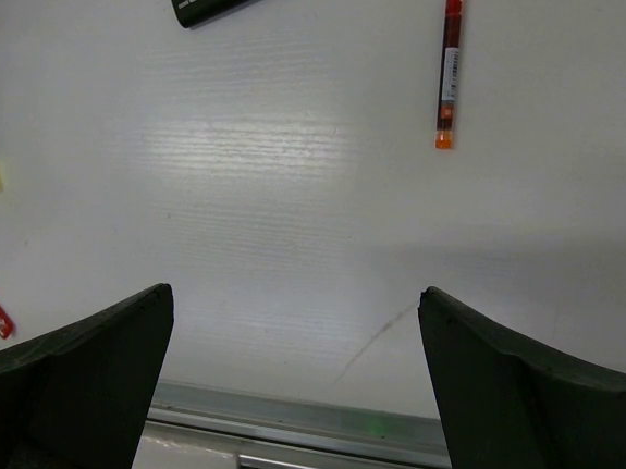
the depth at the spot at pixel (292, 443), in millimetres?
335
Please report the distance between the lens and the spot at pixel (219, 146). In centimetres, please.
30.5
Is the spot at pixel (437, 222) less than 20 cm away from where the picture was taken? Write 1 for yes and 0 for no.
0
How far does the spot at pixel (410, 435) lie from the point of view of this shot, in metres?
0.306
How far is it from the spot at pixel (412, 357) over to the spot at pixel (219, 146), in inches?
7.9
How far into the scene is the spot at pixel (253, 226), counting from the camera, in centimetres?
30.8
